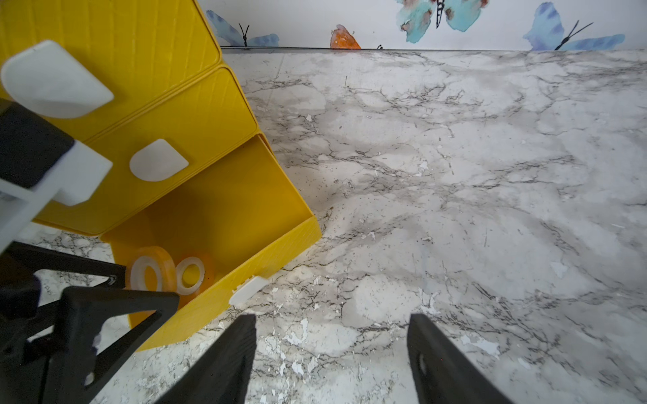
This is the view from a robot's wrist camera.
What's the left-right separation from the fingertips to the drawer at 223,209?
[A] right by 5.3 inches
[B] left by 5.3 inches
[B]

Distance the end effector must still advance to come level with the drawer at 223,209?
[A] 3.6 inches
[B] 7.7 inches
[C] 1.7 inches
[B]

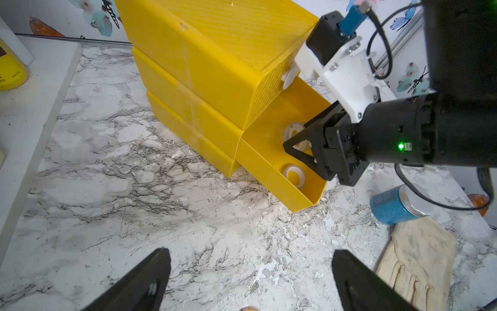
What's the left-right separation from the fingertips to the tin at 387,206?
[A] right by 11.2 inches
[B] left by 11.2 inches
[A]

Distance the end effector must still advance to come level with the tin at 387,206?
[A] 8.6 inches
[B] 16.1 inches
[A]

